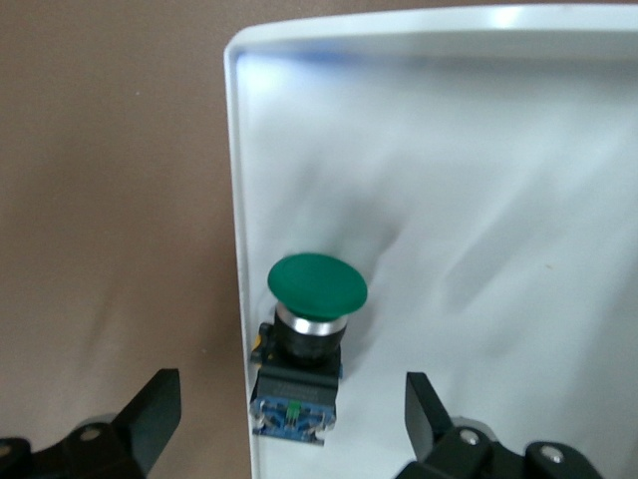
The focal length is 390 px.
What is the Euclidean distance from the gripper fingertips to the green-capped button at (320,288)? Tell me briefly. The green-capped button at (320,288) sits 1.8 inches from the gripper's fingertips.
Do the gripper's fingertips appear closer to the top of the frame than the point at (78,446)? Yes.
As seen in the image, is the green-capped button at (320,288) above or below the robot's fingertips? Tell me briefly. In the image, the green-capped button at (320,288) is above the robot's fingertips.
